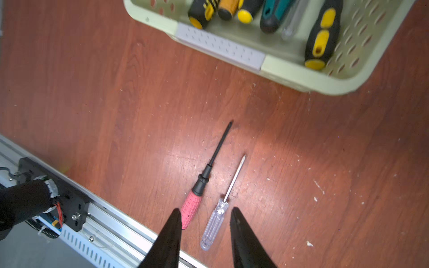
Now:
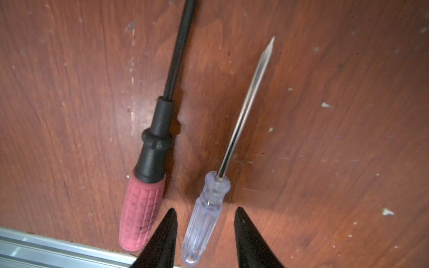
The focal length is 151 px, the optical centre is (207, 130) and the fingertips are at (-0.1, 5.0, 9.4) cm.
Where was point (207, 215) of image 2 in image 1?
[216, 219]
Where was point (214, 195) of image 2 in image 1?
[220, 209]
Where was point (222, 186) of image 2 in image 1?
[224, 205]
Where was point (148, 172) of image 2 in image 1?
[198, 191]
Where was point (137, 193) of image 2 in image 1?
[191, 198]
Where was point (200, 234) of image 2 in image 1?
[212, 230]
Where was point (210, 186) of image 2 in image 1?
[219, 204]
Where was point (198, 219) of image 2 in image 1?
[212, 221]
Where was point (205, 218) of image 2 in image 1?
[215, 221]
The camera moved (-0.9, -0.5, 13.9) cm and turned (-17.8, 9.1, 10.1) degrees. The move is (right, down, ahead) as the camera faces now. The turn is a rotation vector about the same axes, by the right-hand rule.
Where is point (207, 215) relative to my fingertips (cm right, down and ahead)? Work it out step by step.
Match in image 1: (216, 219)
Lens distortion: small, but non-square pixels can throw off triangulation
Depth by eye: about 9.4 cm
Right of the camera: about 0.0 cm
Down from the camera: about 5.0 cm
From the fingertips = (right, down, depth) - fingertips = (0.0, 5.0, 9.4) - (-0.1, 5.0, 9.4) = (0.1, 0.0, 0.0) cm
Would the fingertips close on that exact spot? yes
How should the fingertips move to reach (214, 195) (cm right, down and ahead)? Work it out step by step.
Match in image 1: (220, 209)
Lens distortion: small, but non-square pixels can throw off triangulation
Depth by eye: about 9.0 cm
Right of the camera: about 0.4 cm
Down from the camera: about 3.6 cm
From the fingertips = (right, down, depth) - fingertips = (0.4, 3.6, 9.0) - (-0.1, 5.0, 9.4) = (0.5, -1.4, -0.4) cm
Would the fingertips close on that exact spot? maybe
